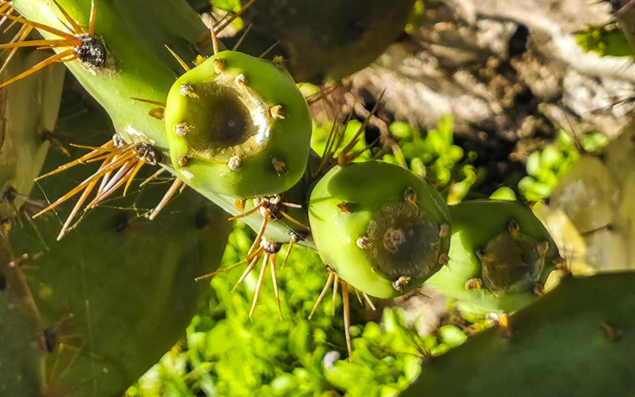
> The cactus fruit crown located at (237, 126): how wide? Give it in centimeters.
About 4.0 centimeters.
